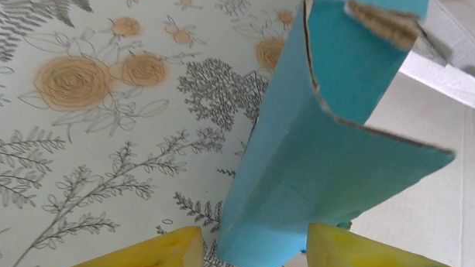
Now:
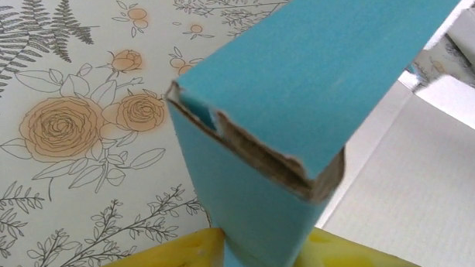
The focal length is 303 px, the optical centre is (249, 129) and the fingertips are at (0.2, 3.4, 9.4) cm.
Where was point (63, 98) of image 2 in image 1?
[71, 58]
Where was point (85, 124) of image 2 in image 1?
[94, 80]
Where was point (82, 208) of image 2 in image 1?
[100, 148]
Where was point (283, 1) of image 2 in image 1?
out of view
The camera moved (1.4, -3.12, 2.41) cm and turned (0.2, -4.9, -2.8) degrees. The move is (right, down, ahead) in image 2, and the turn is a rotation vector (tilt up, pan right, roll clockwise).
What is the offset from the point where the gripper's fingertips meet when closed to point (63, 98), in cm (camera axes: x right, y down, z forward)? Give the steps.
Same point in image 1: (71, 58)
Lens distortion: small
With the camera's turn undone = (71, 58) rotated by (-0.2, 4.9, 2.8) degrees = (108, 55)
Shift in x = 108 - 63 = 45 px
Pixels from centre = 108 - 249 = -141 px
Depth = (focal length * move right - pixels from centre * move ahead) / shift = (303 * 1.4 - (-141) * 2.41) / 45 = (424.2 - (-339.81)) / 45 = 764.01 / 45 = 17.0 cm
Right of the camera: about -10.6 cm
Down from the camera: about -1.8 cm
Offset = (right, down, depth) - fingertips = (-10.6, -1.8, 17.0) - (0.2, 3.4, 9.4) = (-10.8, -5.2, 7.6) cm
If I closed now, would that point be between the fingertips? no
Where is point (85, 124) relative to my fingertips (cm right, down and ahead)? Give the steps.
Same point in image 1: (94, 80)
Lens distortion: small
With the camera's turn undone = (94, 80) rotated by (-0.2, 4.9, 2.8) degrees = (128, 76)
Shift in y = 76 - 124 = -48 px
Pixels from centre = 76 - 129 = -53 px
Depth = (focal length * move down - pixels from centre * move ahead) / shift = (303 * (-3.12) - (-53) * 2.41) / (-48) = (-945.36 - (-127.73)) / (-48) = -817.63 / (-48) = 17.0 cm
Right of the camera = (x - centre x) * depth / focal length = (85 - 249) * 17.0 / 303 = -9.2 cm
Down from the camera = (y - centre y) * depth / focal length = (124 - 129) * 17.0 / 303 = -0.3 cm
Offset = (right, down, depth) - fingertips = (-9.2, -0.3, 17.0) - (0.2, 3.4, 9.4) = (-9.4, -3.7, 7.6) cm
If I closed now, would that point be between the fingertips? no
